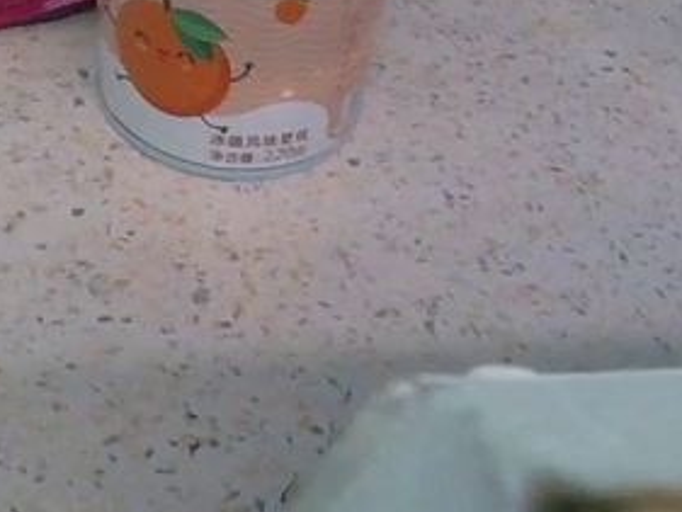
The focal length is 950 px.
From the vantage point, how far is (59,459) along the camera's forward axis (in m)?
0.190

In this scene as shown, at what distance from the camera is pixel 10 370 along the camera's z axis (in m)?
0.202

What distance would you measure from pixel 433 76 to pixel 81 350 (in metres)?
0.140

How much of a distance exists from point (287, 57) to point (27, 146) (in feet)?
0.244

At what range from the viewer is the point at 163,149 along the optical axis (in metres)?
0.245

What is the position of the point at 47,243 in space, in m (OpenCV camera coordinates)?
(-0.069, -0.003, 0.226)

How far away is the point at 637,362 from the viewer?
22.9cm

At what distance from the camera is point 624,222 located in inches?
10.28

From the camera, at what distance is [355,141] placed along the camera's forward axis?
0.871 feet

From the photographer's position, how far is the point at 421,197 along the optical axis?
0.255 meters

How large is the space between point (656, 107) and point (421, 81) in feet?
0.253

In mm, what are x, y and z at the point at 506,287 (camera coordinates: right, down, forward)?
(42, 8, 238)

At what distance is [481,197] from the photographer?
0.258 metres

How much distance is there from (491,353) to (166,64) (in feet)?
0.338

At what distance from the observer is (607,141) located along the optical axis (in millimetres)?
283

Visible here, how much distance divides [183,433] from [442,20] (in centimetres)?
17.3

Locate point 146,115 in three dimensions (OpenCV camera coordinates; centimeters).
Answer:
(-4.9, -3.5, 23.9)
